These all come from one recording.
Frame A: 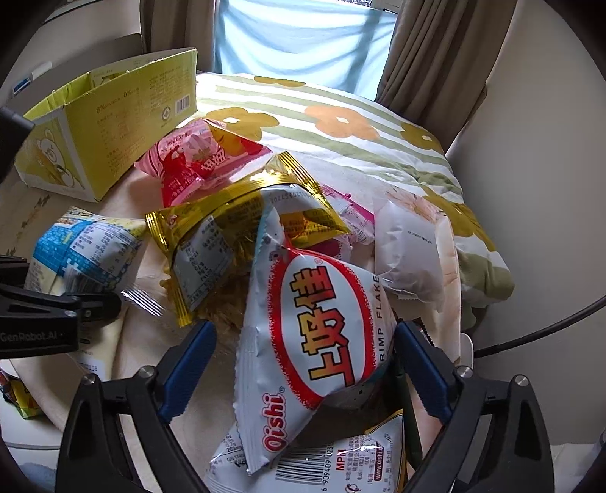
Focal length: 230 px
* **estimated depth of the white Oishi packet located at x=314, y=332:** 8.3 cm.
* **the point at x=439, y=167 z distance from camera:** 68.9 cm.
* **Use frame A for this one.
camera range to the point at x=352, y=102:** 86.4 cm.
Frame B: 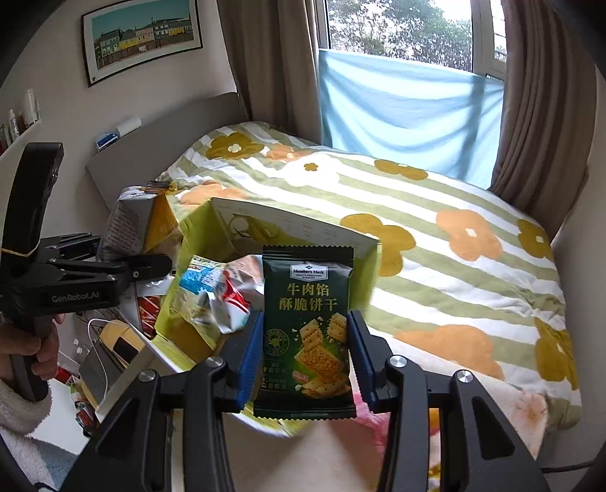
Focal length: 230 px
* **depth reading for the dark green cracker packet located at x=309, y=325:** 11.7 cm.
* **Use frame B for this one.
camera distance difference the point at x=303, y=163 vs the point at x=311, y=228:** 70.7 cm.
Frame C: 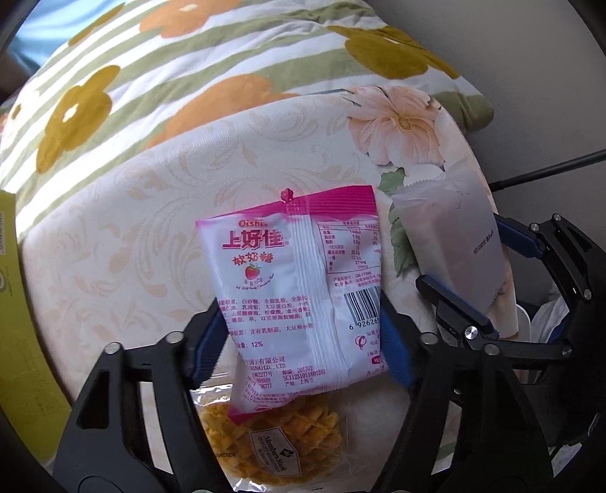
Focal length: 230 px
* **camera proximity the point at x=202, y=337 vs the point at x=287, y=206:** The point at x=202, y=337.
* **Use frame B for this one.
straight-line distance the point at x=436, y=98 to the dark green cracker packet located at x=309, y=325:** 136.0 cm.
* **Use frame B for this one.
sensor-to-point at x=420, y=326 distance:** 47.9 cm.
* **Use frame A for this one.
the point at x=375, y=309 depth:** 9.3 cm.
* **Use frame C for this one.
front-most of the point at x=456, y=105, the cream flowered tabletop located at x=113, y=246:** The cream flowered tabletop located at x=113, y=246.
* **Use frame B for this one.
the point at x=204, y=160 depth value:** 104.8 cm.
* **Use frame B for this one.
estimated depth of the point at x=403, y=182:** 89.8 cm.
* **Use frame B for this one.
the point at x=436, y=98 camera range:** 87.0 cm.
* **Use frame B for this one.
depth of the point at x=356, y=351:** 9.4 cm.
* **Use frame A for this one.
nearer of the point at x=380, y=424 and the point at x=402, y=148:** The point at x=380, y=424.
